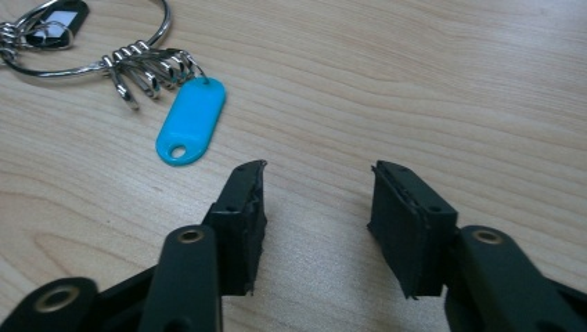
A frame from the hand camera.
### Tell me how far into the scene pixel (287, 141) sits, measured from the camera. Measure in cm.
12.8 cm

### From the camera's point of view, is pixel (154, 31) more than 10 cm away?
Yes

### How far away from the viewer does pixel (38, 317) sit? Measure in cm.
4.8 cm

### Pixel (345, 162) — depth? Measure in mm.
122 mm

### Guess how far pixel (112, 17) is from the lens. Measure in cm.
17.6 cm

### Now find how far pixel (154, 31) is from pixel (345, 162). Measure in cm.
13.3 cm

